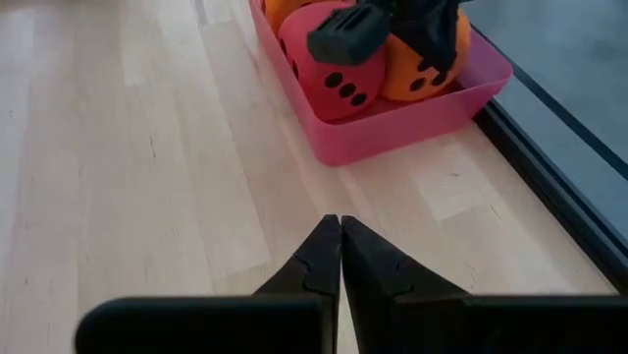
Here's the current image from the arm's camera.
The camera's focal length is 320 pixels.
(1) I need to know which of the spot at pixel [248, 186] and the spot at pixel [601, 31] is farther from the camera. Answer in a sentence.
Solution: Out of the spot at pixel [248, 186] and the spot at pixel [601, 31], the one further from the camera is the spot at pixel [601, 31].
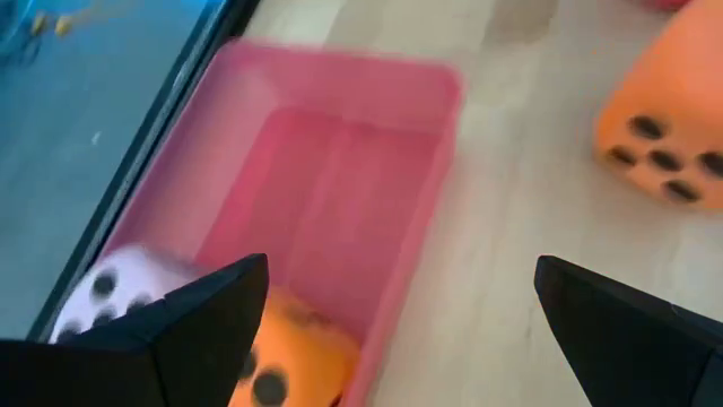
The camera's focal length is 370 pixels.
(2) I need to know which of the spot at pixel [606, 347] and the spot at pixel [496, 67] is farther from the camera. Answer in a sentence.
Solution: Out of the spot at pixel [606, 347] and the spot at pixel [496, 67], the one further from the camera is the spot at pixel [496, 67].
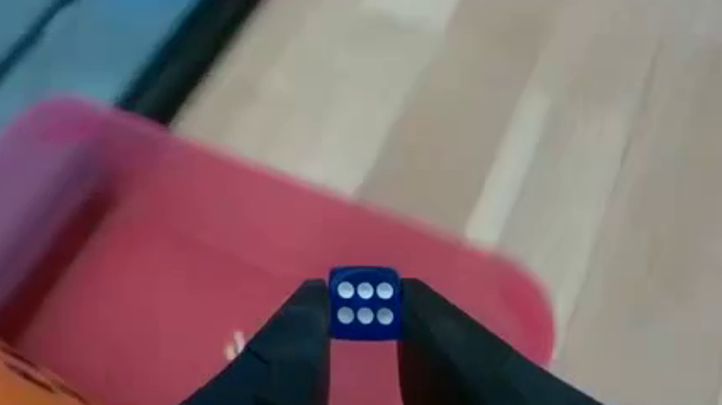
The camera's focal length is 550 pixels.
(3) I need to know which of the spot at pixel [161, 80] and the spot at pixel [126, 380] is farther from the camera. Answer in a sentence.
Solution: Out of the spot at pixel [161, 80] and the spot at pixel [126, 380], the one further from the camera is the spot at pixel [161, 80].
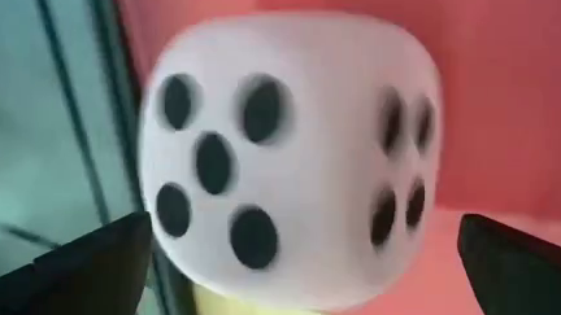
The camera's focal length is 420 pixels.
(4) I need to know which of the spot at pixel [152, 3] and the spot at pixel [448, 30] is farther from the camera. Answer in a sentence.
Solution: Out of the spot at pixel [152, 3] and the spot at pixel [448, 30], the one further from the camera is the spot at pixel [152, 3].
